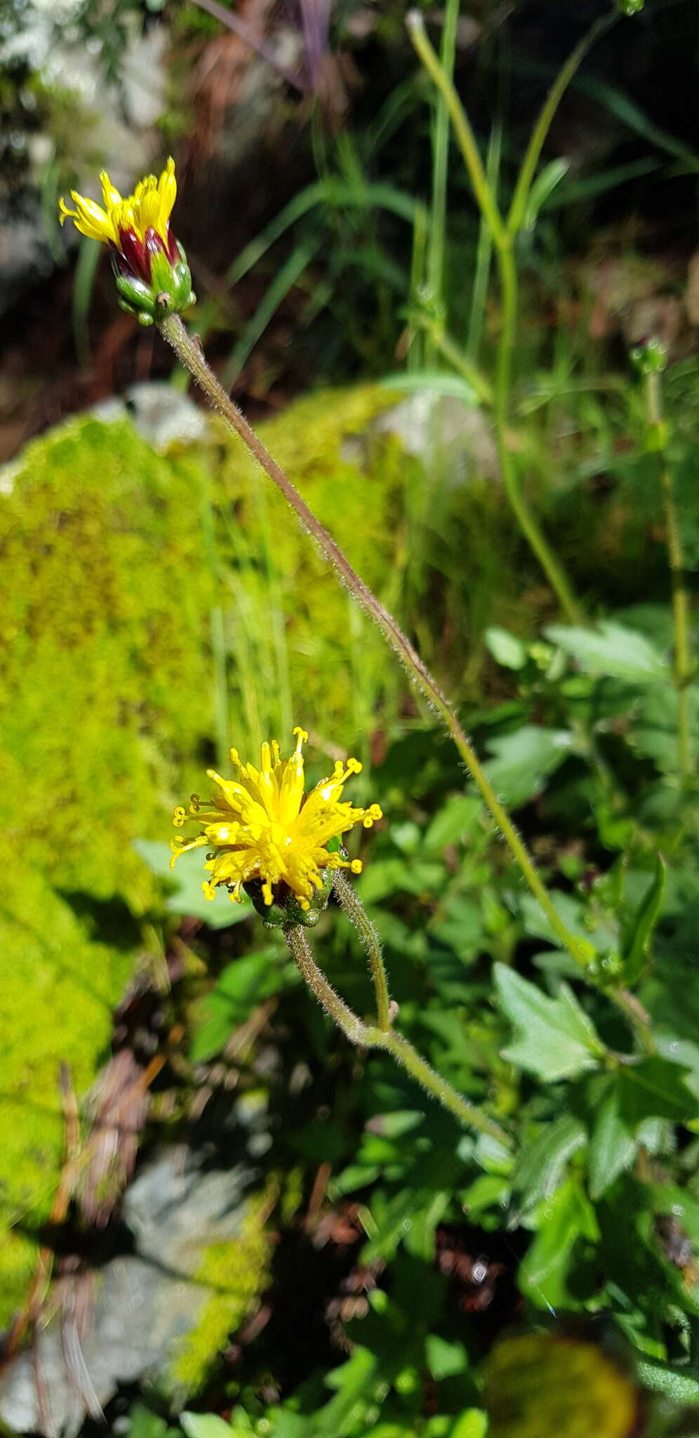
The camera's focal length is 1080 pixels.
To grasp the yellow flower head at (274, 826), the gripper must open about 0.8 inches.
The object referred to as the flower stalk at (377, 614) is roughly 2.7 inches long.
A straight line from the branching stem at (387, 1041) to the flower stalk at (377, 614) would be 1.6 inches long.
